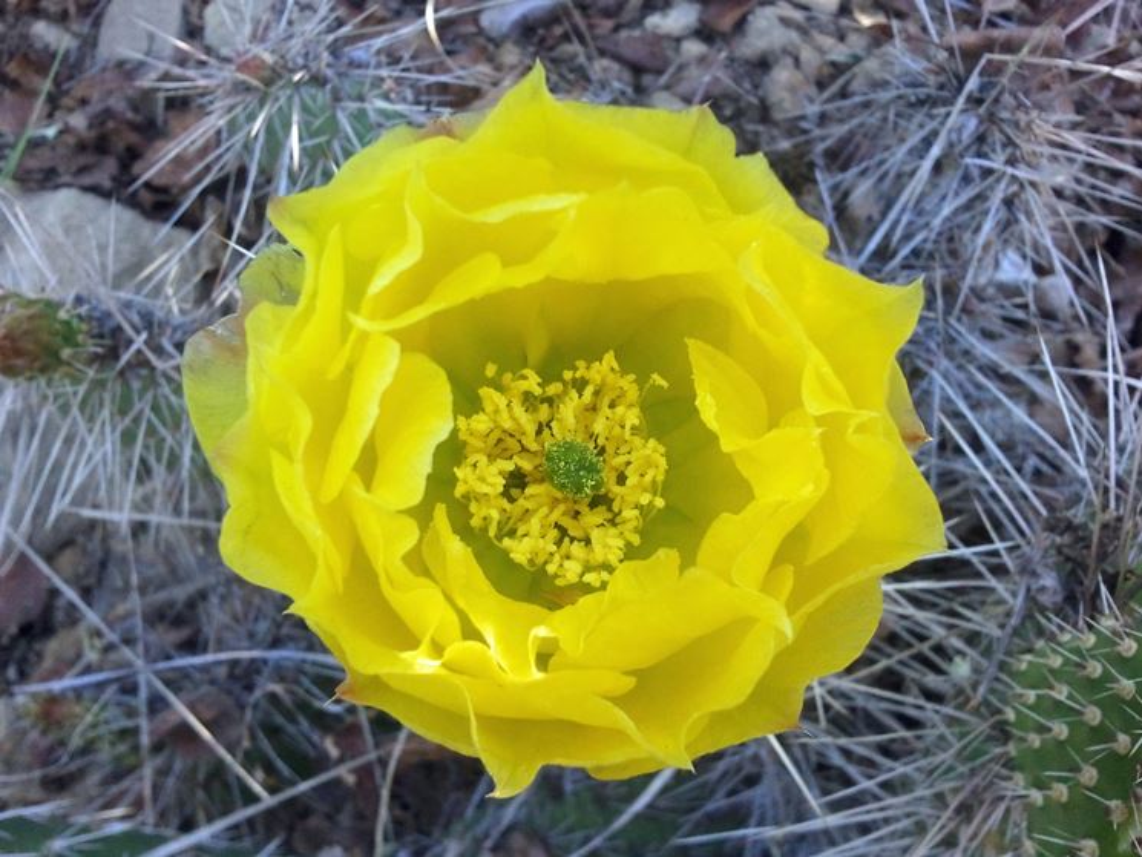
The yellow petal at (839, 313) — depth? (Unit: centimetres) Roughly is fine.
21 centimetres, roughly.
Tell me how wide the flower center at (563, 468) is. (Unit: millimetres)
About 23 millimetres across.
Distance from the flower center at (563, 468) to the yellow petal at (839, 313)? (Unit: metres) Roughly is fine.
~0.04 metres
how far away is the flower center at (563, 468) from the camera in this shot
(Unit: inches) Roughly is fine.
It's roughly 9 inches from the lens.
